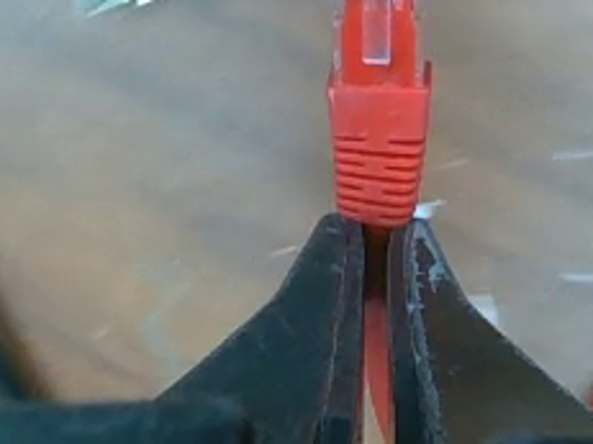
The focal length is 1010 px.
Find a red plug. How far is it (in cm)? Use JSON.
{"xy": [378, 73], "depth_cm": 12.7}
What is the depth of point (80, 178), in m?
0.221
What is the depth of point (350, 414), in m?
0.081
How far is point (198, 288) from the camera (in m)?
0.226
